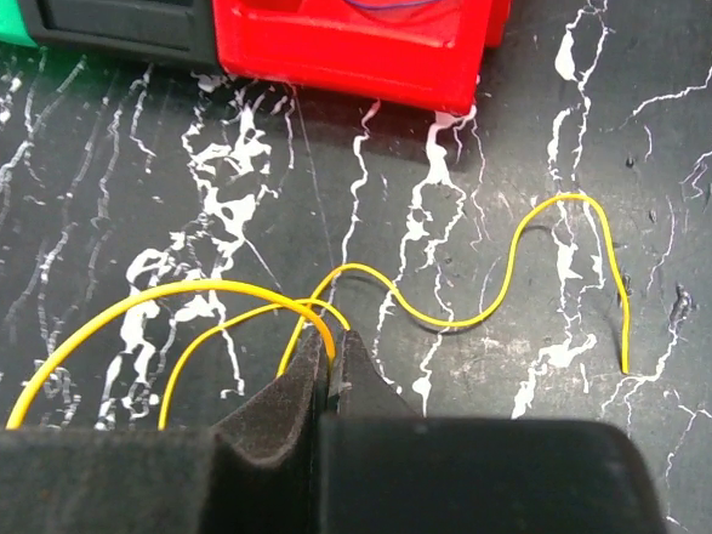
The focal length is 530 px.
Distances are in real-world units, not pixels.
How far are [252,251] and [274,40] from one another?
95 millimetres

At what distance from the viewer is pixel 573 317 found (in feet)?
0.69

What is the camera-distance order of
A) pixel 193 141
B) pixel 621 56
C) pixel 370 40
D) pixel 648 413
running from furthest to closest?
pixel 193 141 > pixel 621 56 > pixel 370 40 > pixel 648 413

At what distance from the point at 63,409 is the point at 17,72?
8.44 inches

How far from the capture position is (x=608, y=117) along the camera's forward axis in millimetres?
234

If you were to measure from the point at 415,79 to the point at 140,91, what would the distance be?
0.549 feet

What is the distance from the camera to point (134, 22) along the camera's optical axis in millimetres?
259

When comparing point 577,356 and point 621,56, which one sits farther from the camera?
point 621,56

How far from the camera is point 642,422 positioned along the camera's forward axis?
0.19m

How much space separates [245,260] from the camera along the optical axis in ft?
0.83

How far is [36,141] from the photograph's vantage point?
304 mm

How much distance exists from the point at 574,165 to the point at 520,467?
224 mm

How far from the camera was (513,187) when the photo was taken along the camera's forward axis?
23.3 centimetres

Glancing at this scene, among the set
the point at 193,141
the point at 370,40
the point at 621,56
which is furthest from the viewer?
the point at 193,141

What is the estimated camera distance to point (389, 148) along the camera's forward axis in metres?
0.25

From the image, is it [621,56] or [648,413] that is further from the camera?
[621,56]

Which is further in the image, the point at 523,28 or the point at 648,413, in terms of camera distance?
the point at 523,28

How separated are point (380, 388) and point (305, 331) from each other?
142mm

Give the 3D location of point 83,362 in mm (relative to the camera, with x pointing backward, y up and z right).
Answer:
(-254, -46, -132)

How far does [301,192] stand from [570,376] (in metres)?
0.15

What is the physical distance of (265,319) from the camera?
24.0 cm

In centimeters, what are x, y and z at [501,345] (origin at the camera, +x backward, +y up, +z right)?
(-21.4, -3.2, 6.0)

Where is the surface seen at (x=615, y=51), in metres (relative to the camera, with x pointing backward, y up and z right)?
(-0.243, 0.100, 0.120)
